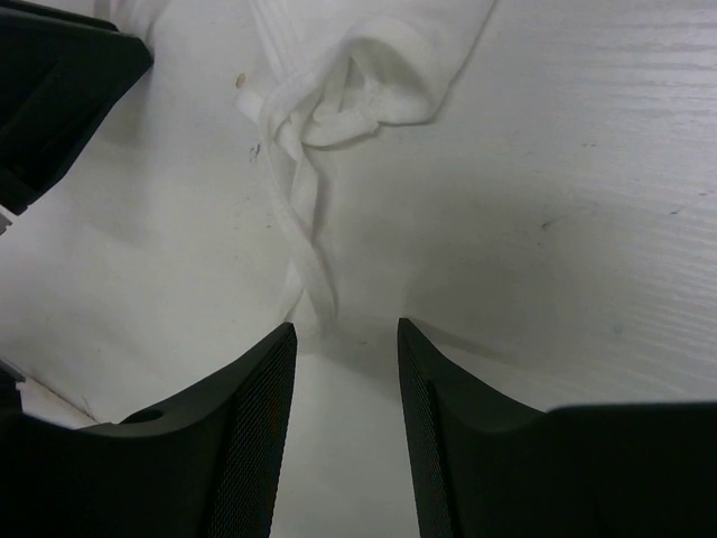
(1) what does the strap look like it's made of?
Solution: It looks like it's made of soft fabric.
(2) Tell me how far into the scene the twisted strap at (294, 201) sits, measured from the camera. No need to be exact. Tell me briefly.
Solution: 16cm from the camera.
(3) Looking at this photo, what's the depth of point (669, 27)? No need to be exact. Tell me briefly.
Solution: The camera is 10cm from point (669, 27).
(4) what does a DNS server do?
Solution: It translates domain names into IP addresses.
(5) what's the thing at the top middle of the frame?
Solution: It's a bunched-up piece of white cloth with a twisted strap hanging off it.
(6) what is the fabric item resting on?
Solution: A pale, wood-grained surface.
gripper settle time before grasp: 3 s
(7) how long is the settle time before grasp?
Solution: The settle time is 3 seconds.
